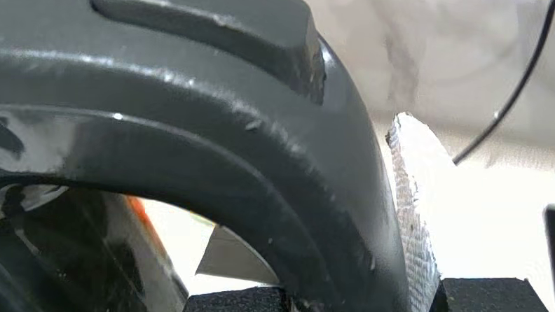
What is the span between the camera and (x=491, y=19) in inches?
16.81

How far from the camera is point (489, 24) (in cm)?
43.1

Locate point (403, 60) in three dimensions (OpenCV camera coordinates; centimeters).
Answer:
(14.2, -10.7, 50.3)

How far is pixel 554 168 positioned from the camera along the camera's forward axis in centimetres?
50.6

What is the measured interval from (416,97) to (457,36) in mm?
93

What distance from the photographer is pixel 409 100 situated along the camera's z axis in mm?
538

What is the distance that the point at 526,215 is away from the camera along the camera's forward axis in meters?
0.483

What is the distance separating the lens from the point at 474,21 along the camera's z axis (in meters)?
0.434

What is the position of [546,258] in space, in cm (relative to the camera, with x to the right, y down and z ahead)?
(28.1, 10.7, 45.4)

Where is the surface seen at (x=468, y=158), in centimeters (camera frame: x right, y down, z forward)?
(22.1, 0.3, 51.2)

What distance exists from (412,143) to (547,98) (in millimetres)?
471

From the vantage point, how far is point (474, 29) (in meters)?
0.441

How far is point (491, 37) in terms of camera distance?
0.441 m

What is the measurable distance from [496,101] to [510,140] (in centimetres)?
5.7

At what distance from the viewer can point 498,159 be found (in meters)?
0.511
